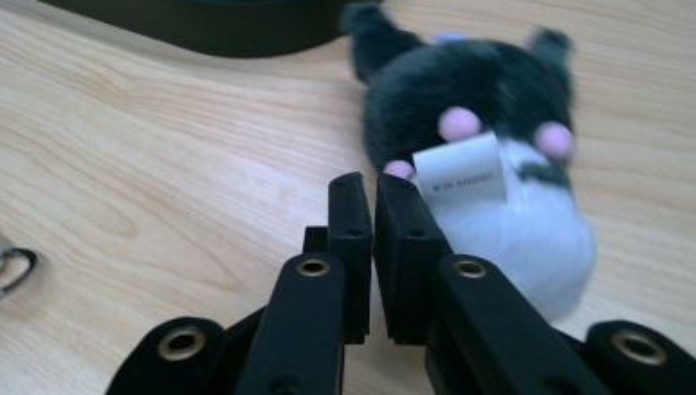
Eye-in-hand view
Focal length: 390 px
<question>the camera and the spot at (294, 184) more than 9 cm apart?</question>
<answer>yes</answer>
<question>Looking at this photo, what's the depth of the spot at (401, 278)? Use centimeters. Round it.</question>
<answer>approximately 8 cm</answer>
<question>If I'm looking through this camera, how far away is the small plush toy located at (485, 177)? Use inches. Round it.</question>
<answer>approximately 4 in</answer>
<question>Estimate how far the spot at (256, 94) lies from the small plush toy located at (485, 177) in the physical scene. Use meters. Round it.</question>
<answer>approximately 0.12 m</answer>
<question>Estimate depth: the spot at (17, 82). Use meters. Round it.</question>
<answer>approximately 0.19 m</answer>
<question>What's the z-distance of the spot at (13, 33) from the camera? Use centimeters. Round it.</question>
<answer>approximately 21 cm</answer>
